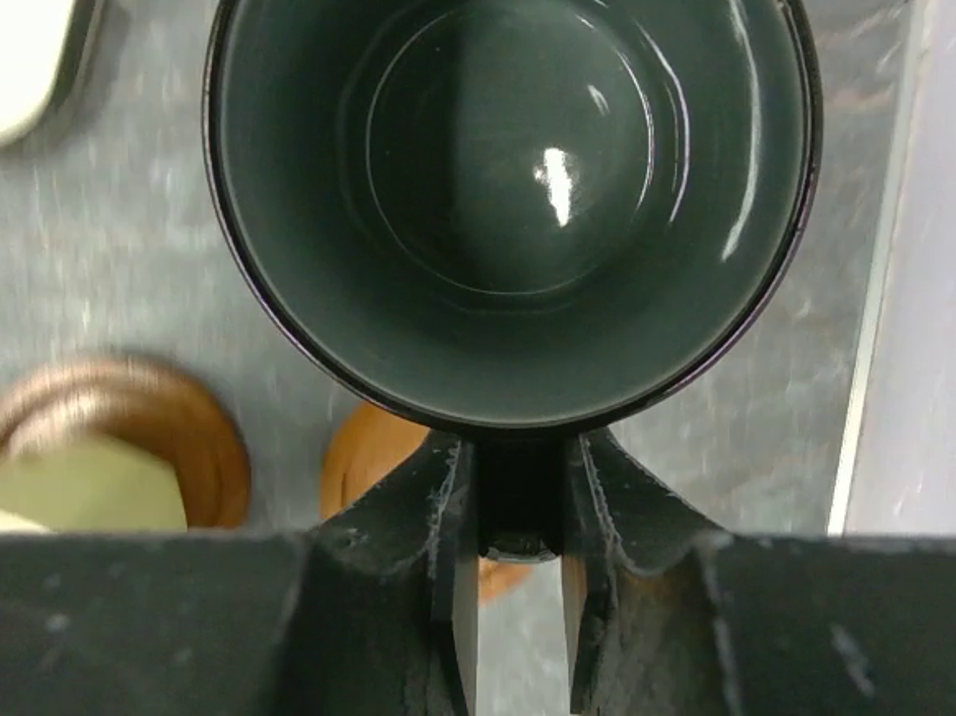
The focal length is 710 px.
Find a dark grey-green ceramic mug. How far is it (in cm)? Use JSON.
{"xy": [513, 112], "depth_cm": 13.1}
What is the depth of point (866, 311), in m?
0.36
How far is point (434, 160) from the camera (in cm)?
13.2
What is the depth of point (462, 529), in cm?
7.8
